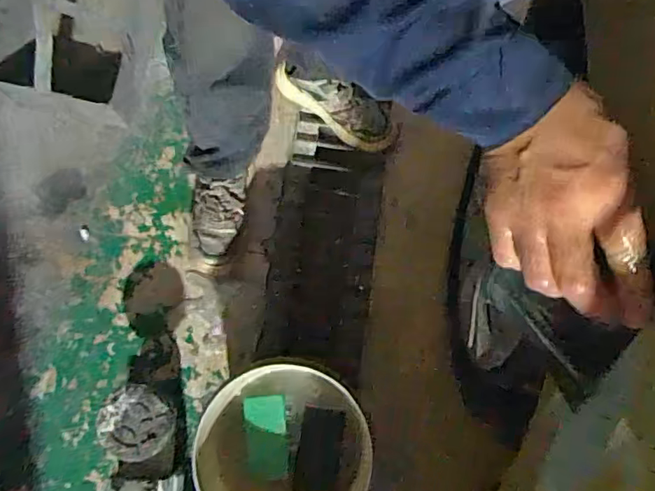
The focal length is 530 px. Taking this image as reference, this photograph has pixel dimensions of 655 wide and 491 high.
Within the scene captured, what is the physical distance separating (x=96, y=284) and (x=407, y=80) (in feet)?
3.268

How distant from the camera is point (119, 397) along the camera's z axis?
3.003 ft

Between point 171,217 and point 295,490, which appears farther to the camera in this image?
point 171,217

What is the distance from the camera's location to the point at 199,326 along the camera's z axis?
110.4 cm

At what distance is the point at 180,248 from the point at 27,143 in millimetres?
445

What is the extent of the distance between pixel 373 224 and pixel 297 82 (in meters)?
0.345

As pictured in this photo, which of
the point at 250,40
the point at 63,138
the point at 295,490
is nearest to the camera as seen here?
the point at 250,40

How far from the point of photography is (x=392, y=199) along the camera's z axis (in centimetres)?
117.7

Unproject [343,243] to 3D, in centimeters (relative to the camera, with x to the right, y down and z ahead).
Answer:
(3.5, -0.5, 118.0)

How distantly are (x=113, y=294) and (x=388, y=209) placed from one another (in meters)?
0.623

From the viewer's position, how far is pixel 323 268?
116.7 centimetres

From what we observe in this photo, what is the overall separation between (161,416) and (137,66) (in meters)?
0.788

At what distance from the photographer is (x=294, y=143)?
1.209m

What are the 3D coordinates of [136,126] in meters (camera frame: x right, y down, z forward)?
(-0.444, -0.278, 1.234)

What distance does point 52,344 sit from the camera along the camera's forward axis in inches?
44.88

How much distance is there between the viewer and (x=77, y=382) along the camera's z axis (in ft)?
3.627

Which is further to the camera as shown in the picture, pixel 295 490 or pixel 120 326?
pixel 120 326

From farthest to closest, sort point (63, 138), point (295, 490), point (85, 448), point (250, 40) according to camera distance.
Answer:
point (63, 138)
point (85, 448)
point (295, 490)
point (250, 40)

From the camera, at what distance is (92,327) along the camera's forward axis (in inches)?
44.33

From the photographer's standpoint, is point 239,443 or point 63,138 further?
point 63,138

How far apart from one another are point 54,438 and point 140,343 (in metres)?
0.250

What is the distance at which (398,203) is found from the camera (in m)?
1.182

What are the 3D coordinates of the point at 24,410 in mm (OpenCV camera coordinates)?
(-650, 355, 1136)
